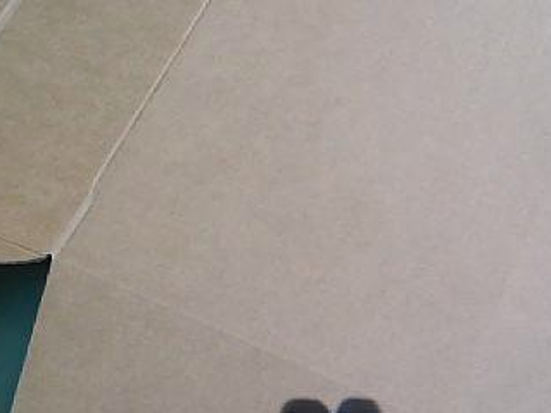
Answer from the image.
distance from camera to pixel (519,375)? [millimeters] The camera sees pixel (519,375) at a depth of 320 millimeters.
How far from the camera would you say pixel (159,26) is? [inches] Pixel (159,26) is at a depth of 16.5 inches.
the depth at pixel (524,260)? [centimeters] The estimated depth of pixel (524,260) from the camera is 34.0 centimeters.
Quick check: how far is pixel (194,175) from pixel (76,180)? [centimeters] Between pixel (194,175) and pixel (76,180), the distance is 5.4 centimeters.
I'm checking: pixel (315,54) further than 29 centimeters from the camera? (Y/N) Y
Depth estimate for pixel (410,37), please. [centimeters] The z-distance from the camera to pixel (410,37) is 39.3 centimeters.
